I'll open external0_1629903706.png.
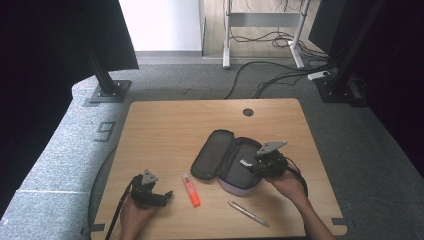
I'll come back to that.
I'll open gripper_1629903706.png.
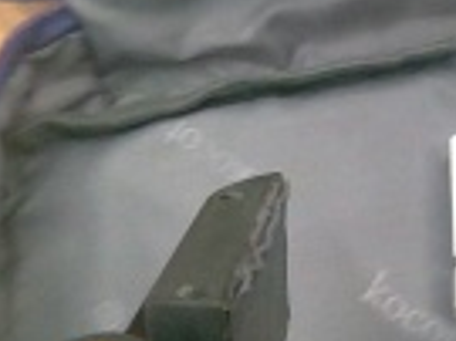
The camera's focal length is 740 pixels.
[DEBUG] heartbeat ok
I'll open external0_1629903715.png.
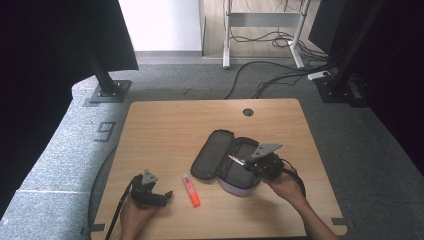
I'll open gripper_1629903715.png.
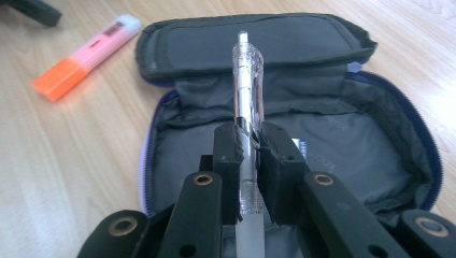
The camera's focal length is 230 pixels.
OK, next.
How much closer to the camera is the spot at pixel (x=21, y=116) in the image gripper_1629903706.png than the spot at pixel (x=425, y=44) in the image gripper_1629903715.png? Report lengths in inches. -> 3.4
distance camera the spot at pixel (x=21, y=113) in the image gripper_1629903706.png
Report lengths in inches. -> 7.4
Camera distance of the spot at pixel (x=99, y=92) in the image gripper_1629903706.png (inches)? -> 7.8
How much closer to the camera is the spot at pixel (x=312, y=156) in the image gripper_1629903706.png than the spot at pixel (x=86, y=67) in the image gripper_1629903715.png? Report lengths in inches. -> 1.5
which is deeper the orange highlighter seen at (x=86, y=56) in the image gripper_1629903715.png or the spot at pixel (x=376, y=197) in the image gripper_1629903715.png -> orange highlighter seen at (x=86, y=56) in the image gripper_1629903715.png
